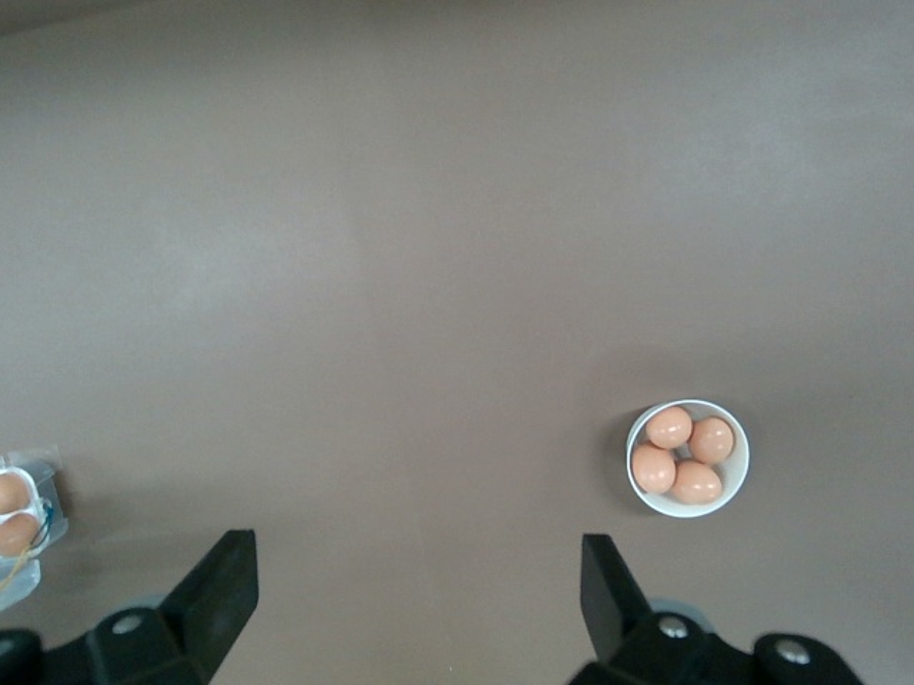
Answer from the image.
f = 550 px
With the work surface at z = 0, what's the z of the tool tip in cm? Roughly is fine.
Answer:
about 41 cm
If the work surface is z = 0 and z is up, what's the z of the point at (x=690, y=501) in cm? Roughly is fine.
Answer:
about 5 cm
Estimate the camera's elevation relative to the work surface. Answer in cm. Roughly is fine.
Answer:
about 57 cm
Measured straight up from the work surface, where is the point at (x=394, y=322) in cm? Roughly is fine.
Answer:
about 0 cm
